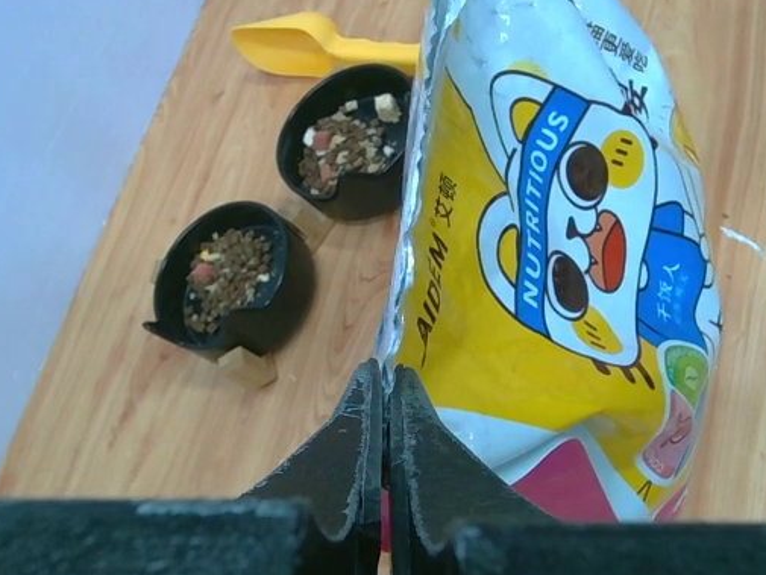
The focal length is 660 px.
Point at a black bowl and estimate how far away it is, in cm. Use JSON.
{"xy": [260, 326], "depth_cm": 48.3}
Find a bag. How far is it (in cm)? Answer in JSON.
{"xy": [554, 320], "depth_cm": 21.8}
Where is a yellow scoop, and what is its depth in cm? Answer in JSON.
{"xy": [295, 46], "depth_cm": 60.2}
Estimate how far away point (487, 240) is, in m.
0.21
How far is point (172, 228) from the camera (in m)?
0.64
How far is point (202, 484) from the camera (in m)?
0.50
